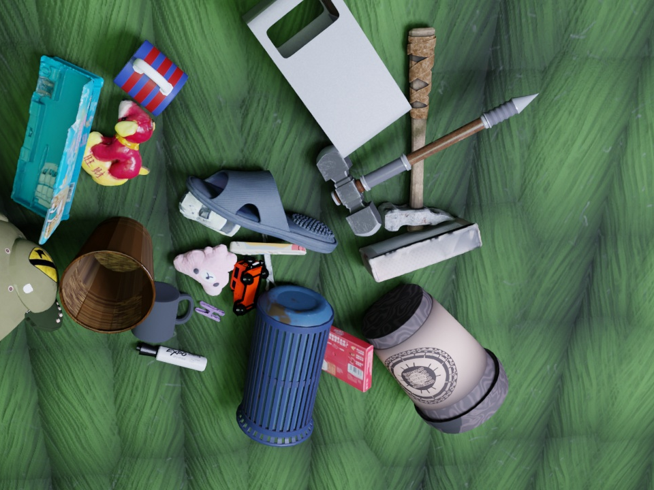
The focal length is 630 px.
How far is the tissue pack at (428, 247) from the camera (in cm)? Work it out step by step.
Edge pixels: (365, 266), (479, 228)
True size ≈ 19.8 cm
Apparent size = √((479 − 365)² + (266 − 228)²) = 120 px
Distance from the camera = focal length × true size ÷ apparent size = 630 × 19.8 ÷ 120 = 104.0 cm
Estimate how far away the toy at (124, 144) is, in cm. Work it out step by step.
Edge pixels: (122, 100), (121, 184)
True size ≈ 12.6 cm
Apparent size = √((122 − 121)² + (184 − 100)²) = 84 px
Distance from the camera = focal length × true size ÷ apparent size = 630 × 12.6 ÷ 84 = 94.5 cm
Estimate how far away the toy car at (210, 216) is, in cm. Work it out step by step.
Edge pixels: (181, 200), (233, 235)
True size ≈ 10.1 cm
Apparent size = √((233 − 181)² + (235 − 200)²) = 63 px
Distance from the camera = focal length × true size ÷ apparent size = 630 × 10.1 ÷ 63 = 101.0 cm
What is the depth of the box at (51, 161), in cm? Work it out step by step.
Edge pixels: (83, 69), (39, 243)
True size ≈ 25.5 cm
Apparent size = √((83 − 39)² + (243 − 69)²) = 179 px
Distance from the camera = focal length × true size ÷ apparent size = 630 × 25.5 ÷ 179 = 89.7 cm
